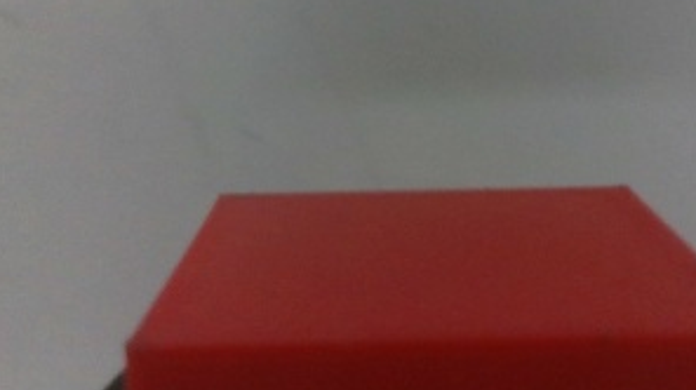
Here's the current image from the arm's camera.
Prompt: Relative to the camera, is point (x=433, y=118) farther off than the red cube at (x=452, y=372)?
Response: Yes.

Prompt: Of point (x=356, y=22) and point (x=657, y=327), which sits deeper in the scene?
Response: point (x=356, y=22)

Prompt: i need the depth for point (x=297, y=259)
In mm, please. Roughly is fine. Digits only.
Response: 131

